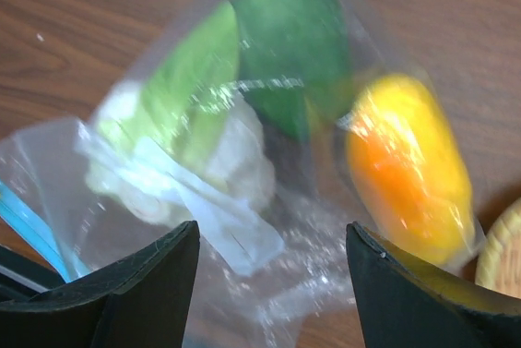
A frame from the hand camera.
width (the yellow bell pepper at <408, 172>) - 5.8 centimeters
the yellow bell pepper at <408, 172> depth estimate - 18.7 centimeters
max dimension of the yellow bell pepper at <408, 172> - 10.9 centimeters
